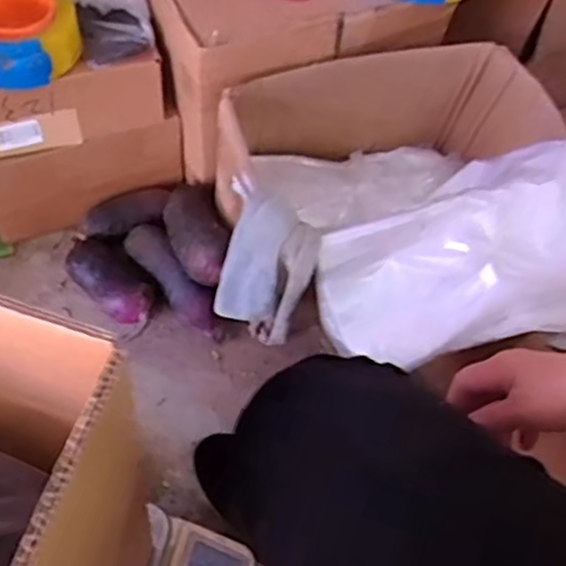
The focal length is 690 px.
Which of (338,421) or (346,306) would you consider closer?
(338,421)

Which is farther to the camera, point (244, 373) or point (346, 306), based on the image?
point (244, 373)

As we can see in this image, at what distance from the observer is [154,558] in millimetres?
618

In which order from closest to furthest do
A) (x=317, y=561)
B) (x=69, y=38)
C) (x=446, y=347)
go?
1. (x=317, y=561)
2. (x=446, y=347)
3. (x=69, y=38)

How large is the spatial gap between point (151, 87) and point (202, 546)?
1.603 feet

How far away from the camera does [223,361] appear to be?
81.9 cm

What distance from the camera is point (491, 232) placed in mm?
666

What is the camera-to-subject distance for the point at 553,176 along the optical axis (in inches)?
27.36

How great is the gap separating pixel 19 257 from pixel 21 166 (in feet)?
0.483

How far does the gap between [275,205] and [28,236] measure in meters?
0.383

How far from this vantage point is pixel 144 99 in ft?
2.521

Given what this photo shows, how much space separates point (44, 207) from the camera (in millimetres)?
821

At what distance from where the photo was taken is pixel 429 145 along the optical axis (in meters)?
0.898

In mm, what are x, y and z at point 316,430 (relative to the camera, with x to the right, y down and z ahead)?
(19, 85, 405)

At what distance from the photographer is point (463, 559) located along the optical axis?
0.399m

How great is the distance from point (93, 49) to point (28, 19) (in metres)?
0.072

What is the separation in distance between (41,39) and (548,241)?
535 millimetres

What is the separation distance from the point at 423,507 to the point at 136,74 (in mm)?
544

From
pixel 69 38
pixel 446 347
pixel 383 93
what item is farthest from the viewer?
pixel 383 93

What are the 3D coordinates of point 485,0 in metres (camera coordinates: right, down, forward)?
(0.252, -0.354, 0.873)

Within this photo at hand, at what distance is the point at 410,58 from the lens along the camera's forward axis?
2.496ft

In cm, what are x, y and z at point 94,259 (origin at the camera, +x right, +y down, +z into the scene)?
(-22.5, -2.8, 80.4)

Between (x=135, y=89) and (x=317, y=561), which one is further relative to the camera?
(x=135, y=89)
